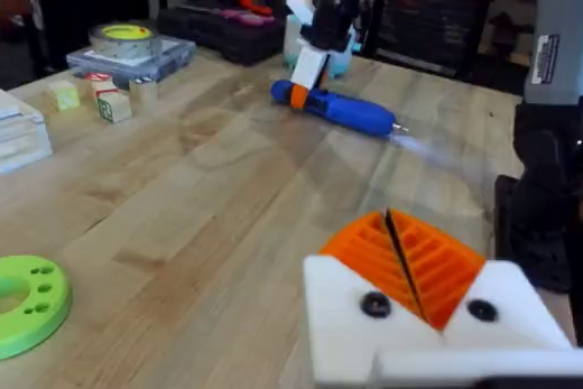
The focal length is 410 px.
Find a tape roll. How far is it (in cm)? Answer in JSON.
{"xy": [122, 40], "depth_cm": 65.2}
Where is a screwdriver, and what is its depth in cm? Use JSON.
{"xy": [355, 113], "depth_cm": 60.7}
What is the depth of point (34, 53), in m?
2.416
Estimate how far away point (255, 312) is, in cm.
34.2
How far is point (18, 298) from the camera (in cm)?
32.2
